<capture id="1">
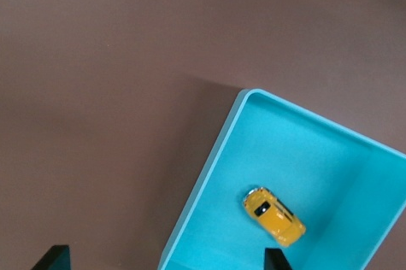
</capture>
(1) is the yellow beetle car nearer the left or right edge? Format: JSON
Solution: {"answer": "right"}
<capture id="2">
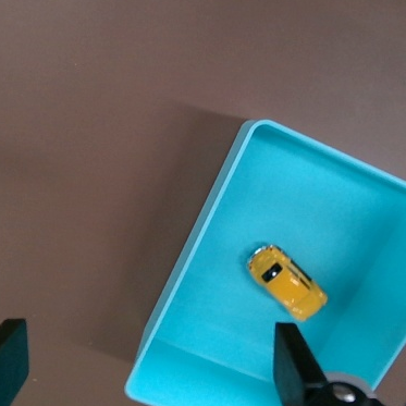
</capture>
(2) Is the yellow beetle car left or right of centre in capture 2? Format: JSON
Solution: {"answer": "right"}
